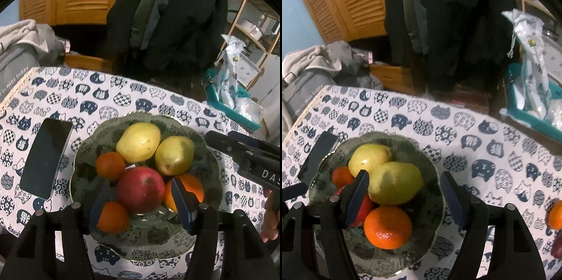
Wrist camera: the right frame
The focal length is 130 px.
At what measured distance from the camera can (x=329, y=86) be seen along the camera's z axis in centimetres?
37.4

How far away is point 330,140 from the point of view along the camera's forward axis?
11.07 inches

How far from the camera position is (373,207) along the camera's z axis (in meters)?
0.174

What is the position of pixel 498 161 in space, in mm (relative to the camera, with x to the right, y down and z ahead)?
(129, 35, 195)

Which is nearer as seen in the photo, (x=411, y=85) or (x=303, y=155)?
(x=303, y=155)

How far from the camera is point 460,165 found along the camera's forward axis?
213 millimetres

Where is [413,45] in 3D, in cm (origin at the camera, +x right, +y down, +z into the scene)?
(-1.8, -34.7, 40.3)

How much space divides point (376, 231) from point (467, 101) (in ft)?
2.074

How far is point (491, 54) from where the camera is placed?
338 mm

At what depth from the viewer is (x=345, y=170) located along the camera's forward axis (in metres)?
0.205

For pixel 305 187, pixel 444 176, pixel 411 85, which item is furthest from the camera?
pixel 411 85

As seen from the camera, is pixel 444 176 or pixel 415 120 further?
pixel 415 120

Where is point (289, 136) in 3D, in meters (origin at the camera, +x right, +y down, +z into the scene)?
(-0.456, -0.013, 0.292)

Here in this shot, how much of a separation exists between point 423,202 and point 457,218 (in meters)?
0.135

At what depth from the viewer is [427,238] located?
0.156 metres

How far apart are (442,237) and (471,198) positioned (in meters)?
0.123

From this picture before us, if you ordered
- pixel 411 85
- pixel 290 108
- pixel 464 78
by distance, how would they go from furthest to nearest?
pixel 411 85, pixel 464 78, pixel 290 108

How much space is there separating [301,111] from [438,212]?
551 millimetres

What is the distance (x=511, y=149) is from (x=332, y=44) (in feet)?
3.005

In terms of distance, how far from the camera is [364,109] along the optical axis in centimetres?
31.4

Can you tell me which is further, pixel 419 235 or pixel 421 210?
pixel 421 210

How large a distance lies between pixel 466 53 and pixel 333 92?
0.494 metres

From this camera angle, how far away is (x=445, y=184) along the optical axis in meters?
0.098
